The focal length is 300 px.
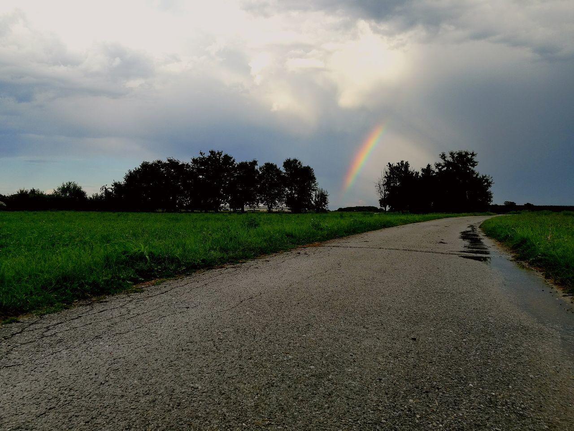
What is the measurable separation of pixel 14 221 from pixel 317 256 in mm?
24588

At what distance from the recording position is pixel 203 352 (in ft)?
8.56

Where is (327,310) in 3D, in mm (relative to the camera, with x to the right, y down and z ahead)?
(499, 1160, 3689)

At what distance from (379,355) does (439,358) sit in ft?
1.61

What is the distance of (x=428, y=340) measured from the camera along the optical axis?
287 centimetres

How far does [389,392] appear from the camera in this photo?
205 cm

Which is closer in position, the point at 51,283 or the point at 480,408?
the point at 480,408

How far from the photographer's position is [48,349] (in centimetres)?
278

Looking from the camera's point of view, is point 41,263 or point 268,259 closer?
point 41,263

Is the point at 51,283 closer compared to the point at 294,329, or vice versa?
the point at 294,329

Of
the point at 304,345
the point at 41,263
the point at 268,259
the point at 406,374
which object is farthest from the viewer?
the point at 268,259

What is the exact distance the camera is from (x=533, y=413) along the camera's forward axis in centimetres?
188

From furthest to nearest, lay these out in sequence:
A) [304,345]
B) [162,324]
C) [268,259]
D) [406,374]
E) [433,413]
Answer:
[268,259], [162,324], [304,345], [406,374], [433,413]

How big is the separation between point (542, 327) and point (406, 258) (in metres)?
4.21

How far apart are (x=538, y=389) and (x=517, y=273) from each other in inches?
205

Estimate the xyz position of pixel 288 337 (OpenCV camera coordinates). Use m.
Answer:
(0.02, 1.17, 2.88)

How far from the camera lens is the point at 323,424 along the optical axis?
1748 mm

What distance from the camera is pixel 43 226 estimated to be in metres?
17.5

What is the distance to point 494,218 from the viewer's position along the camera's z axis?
32.0 metres

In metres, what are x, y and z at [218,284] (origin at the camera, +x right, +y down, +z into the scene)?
(-1.16, 1.17, 5.09)

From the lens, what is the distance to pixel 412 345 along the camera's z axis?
2.77 m

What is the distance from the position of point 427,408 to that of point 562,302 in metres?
3.97

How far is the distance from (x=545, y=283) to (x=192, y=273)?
666cm
